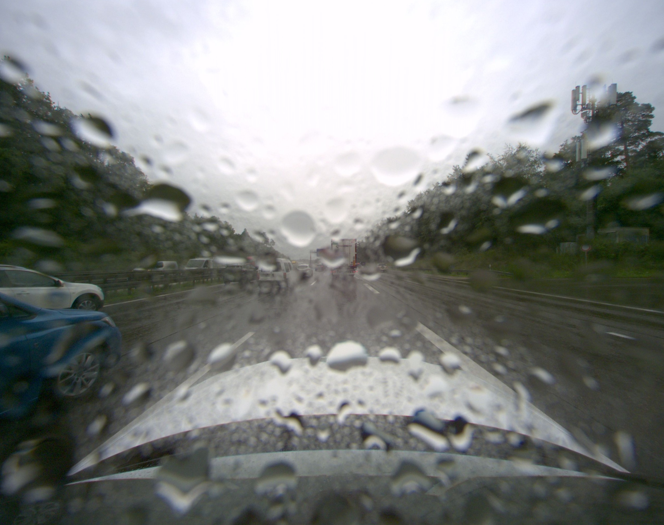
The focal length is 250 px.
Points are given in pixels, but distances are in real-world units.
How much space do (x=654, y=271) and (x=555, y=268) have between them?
5778 millimetres

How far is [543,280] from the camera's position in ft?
68.9

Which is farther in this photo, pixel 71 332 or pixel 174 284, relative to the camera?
pixel 174 284

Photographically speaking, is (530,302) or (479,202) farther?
(479,202)

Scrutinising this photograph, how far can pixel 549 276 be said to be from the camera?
20.4m

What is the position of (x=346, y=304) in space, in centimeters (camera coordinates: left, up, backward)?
(-152, -416, -2541)

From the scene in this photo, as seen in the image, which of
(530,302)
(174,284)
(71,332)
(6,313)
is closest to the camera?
(6,313)

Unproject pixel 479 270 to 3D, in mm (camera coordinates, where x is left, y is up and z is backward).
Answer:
(-15484, -866, -26131)

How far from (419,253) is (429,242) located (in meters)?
13.9

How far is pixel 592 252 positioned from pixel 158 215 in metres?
85.7

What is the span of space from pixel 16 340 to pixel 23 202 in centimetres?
5913

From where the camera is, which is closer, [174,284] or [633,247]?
[174,284]

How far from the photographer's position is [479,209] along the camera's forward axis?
35.1 m

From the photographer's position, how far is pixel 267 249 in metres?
14.8

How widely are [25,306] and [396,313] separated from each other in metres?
7.08

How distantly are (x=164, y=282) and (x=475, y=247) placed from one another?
39.0m

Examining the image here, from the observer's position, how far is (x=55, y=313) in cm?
275

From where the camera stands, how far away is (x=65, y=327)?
9.27 ft

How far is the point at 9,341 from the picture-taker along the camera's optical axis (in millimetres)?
2323

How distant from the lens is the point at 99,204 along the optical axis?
50172 mm

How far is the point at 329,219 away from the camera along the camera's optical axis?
2524 centimetres

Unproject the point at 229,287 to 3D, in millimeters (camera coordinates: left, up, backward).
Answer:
(7359, -1815, -18370)

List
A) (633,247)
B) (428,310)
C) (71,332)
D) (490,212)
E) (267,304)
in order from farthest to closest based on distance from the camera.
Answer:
(490,212)
(633,247)
(267,304)
(428,310)
(71,332)
